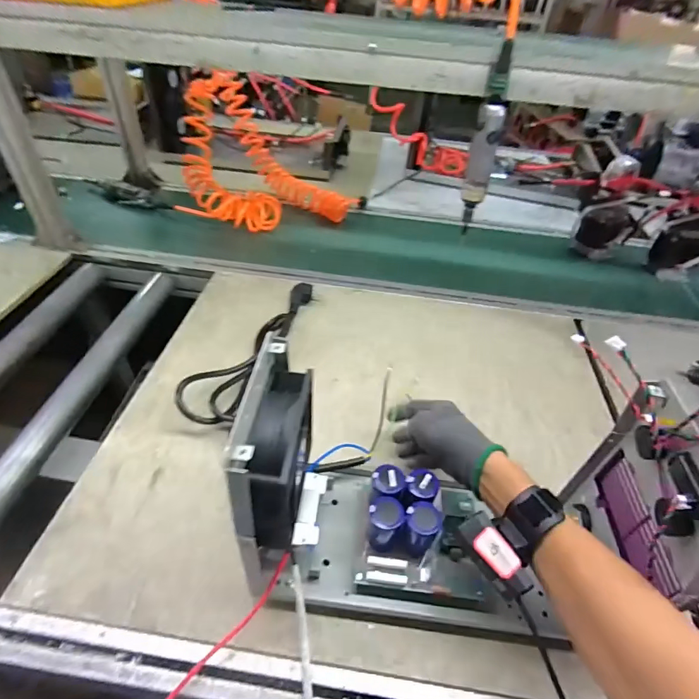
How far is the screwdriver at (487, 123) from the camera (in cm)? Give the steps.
Edges: (512, 38), (462, 234)
Physical span across the line of sight ~ 31.1 cm
Span in pixels = sqrt((512 - 462)**2 + (234 - 38)**2) = 202 px
Focal length ~ 430 px
Distance = focal length * physical span / span in pixels = 430 * 31.1 / 202 = 66.2 cm
